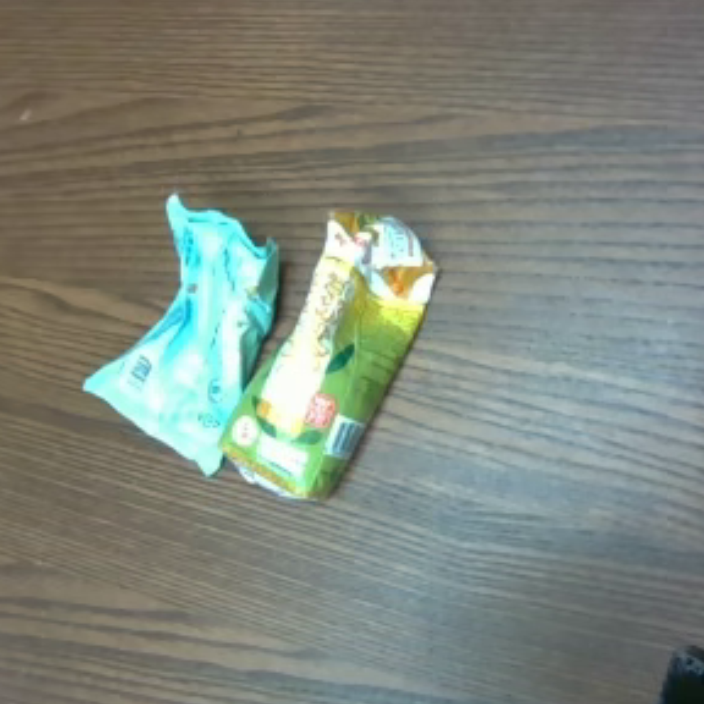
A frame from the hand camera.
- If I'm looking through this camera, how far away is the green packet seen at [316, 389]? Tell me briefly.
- 36.7 cm.
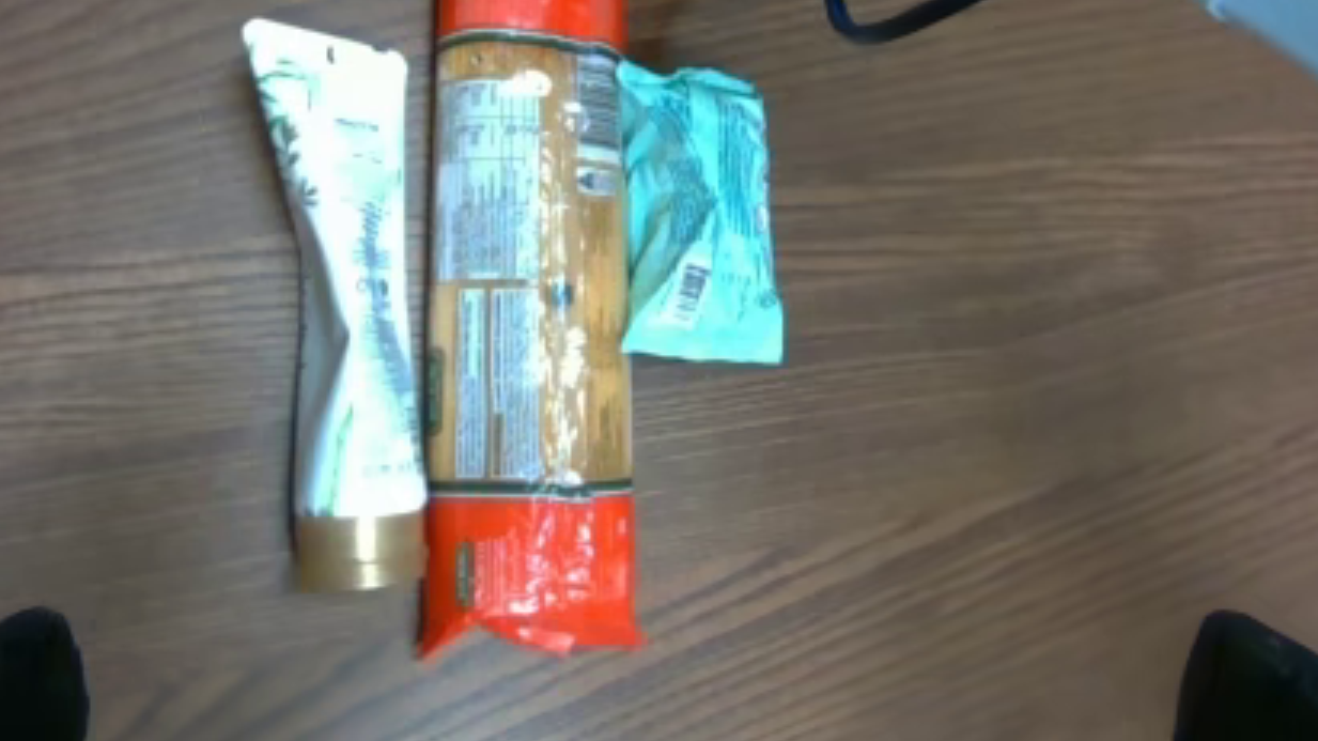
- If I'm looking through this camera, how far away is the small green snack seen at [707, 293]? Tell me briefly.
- 43.8 cm.
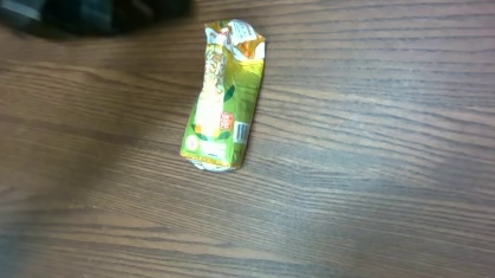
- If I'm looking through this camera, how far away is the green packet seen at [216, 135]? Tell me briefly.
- 35.3 cm.
